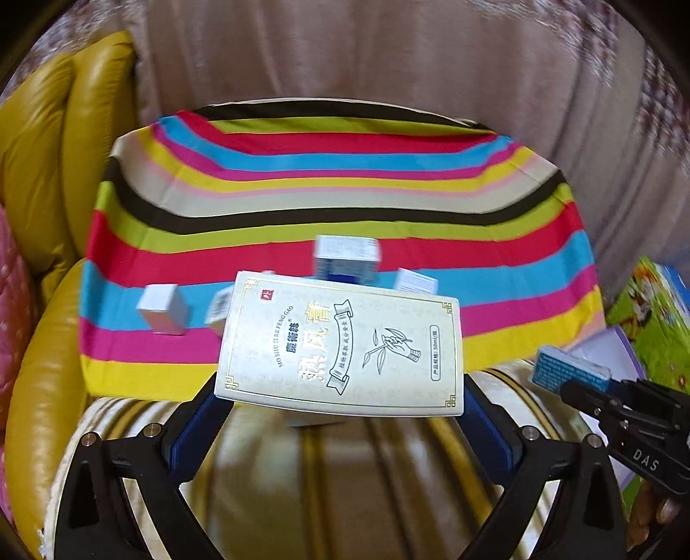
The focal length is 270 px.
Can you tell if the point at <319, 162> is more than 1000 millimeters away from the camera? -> No
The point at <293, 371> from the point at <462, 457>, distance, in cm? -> 12.1
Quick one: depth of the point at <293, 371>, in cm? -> 8.4
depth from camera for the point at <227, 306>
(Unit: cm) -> 21.4
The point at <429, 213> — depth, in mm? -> 428
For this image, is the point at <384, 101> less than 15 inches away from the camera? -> No
